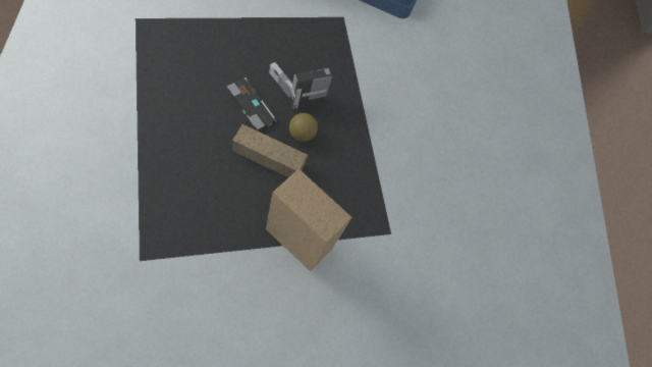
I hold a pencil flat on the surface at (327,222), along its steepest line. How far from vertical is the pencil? About 90°.
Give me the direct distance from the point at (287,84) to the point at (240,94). About 6.9 centimeters.
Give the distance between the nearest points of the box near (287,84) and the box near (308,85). About 0.5 centimeters.
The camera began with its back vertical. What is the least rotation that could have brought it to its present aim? About 64°.
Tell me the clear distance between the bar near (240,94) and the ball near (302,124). About 2.3 centimeters.
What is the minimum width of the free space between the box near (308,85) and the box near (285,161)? About 7.4 centimeters.
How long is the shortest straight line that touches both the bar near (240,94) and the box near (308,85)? About 3.4 centimeters.
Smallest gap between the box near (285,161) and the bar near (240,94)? About 1.5 centimeters.
